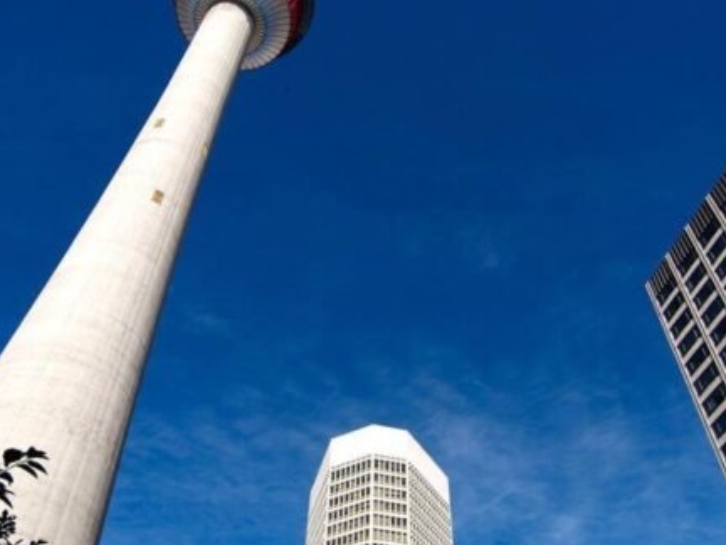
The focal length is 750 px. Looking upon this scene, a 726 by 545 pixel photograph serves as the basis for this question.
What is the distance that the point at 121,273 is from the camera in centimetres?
3609

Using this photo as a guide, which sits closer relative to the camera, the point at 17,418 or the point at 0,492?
the point at 0,492

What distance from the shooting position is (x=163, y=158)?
4358 cm

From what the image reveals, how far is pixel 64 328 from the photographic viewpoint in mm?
32230

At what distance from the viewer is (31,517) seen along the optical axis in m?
25.8

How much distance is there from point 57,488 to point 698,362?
66409mm

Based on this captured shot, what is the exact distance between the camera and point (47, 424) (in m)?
28.5

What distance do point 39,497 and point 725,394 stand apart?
6354 cm

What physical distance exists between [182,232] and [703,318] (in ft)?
185

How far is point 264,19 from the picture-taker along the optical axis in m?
67.4

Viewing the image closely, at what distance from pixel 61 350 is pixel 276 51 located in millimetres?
46118

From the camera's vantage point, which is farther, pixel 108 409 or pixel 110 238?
pixel 110 238

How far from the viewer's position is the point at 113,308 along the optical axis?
113 ft

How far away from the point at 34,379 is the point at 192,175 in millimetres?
18381

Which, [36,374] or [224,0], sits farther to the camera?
[224,0]

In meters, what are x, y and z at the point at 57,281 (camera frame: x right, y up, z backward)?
(-14.10, -0.41, -35.50)

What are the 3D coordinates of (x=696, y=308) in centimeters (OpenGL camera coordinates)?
(3499, -376, -7792)

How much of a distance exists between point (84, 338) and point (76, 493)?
688cm

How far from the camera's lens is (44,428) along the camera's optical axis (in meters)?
28.3

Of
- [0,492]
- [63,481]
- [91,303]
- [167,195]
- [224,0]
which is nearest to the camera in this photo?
[0,492]

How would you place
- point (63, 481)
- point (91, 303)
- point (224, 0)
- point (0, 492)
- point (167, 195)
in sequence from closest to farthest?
point (0, 492) → point (63, 481) → point (91, 303) → point (167, 195) → point (224, 0)

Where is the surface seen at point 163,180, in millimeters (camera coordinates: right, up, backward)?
(-11031, 5104, -42351)

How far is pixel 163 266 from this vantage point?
39554 mm
